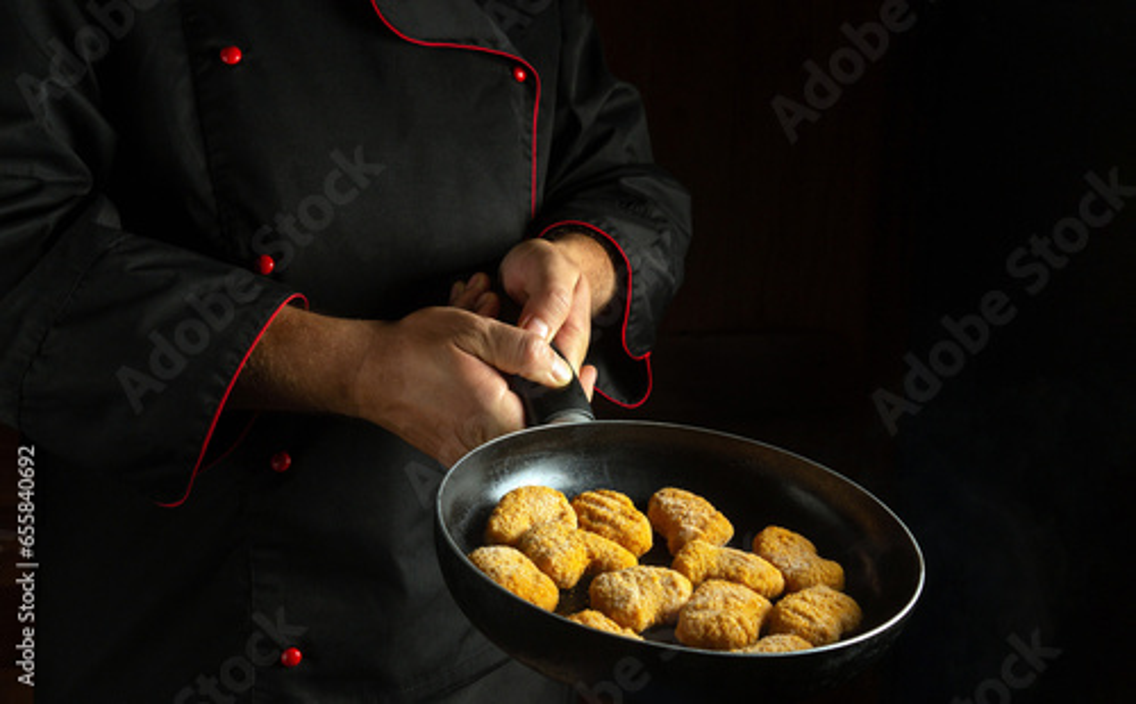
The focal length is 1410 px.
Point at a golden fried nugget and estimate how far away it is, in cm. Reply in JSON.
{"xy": [728, 568], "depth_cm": 71.6}
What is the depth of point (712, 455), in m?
0.760
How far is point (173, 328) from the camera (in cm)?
68.7
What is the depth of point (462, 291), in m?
0.786
